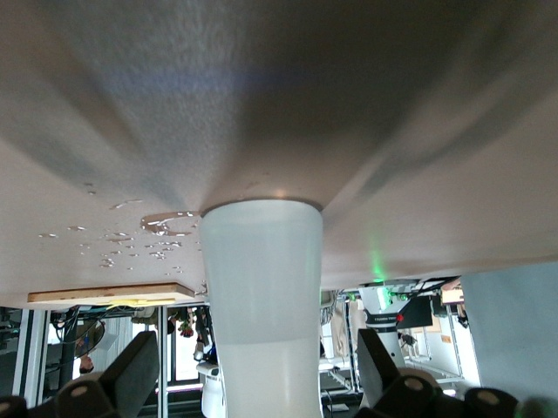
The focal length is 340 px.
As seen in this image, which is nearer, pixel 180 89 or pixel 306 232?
pixel 180 89

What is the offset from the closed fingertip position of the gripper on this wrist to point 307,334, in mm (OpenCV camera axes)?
(24, 3, 5)

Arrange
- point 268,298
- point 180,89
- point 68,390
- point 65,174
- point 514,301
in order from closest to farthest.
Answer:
point 180,89
point 68,390
point 65,174
point 268,298
point 514,301

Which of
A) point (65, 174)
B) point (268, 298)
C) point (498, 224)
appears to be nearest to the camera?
point (65, 174)

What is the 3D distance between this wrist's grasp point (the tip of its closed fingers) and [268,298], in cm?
1.8

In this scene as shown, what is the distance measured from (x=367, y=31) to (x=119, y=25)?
48 mm

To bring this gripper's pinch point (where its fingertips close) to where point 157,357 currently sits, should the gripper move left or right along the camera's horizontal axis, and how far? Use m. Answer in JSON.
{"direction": "left", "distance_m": 0.043}

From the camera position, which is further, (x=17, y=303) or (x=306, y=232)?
(x=17, y=303)

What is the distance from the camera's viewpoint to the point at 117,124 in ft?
0.307

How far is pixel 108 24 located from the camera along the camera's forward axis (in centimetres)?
6.1

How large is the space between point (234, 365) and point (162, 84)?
0.139 meters

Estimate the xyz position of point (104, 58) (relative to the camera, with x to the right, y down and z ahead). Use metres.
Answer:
(-0.036, -0.031, 0.069)

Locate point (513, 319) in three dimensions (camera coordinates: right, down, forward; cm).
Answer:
(116.5, 54.7, 167.7)

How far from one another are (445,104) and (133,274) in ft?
1.388

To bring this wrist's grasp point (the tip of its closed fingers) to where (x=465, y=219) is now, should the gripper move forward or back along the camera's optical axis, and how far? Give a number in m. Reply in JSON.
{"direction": "forward", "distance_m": 0.096}

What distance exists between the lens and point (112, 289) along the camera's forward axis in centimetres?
57.2

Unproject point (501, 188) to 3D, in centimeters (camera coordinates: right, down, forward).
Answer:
(12.2, -1.2, 18.5)

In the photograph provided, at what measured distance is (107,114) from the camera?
0.088 metres

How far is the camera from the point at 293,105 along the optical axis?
0.092 meters

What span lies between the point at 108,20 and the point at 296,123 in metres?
0.055

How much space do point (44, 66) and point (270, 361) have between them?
0.469 ft

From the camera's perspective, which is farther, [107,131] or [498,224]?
[498,224]

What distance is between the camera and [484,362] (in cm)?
189.9

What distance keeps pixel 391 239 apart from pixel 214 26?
0.291m

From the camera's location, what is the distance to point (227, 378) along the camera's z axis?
0.566 feet

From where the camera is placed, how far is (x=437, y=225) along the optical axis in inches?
10.66

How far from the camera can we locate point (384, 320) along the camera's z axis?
1.274m
